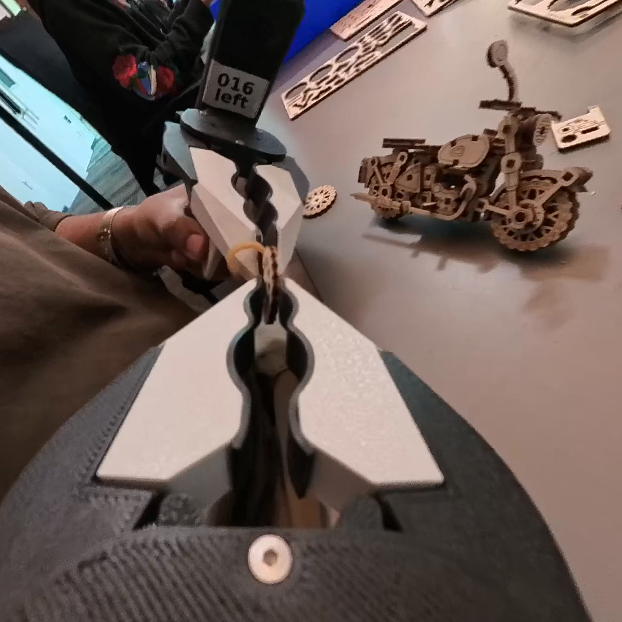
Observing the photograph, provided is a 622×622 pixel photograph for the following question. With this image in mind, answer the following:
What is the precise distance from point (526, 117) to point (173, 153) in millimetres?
175

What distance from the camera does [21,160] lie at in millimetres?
3568

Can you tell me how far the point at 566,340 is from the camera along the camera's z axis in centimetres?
16.4

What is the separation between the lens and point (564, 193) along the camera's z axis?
0.173m

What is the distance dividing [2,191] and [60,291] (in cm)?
14.4

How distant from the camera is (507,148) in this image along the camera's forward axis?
0.182 meters

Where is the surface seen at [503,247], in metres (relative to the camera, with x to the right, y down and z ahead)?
(0.100, -0.034, 0.204)

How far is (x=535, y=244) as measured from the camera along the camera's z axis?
18.5 centimetres

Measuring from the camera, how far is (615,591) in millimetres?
118

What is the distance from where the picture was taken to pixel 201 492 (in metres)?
0.066

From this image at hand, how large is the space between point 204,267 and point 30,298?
11.7 centimetres

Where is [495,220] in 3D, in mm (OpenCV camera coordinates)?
(93, -47, 197)

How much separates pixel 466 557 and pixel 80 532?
5.9 centimetres

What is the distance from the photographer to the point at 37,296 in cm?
21.5

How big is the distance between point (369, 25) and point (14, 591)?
0.606 m

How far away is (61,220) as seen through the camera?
340mm

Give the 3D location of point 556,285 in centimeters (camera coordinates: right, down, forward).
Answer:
(11.1, -1.2, 18.0)
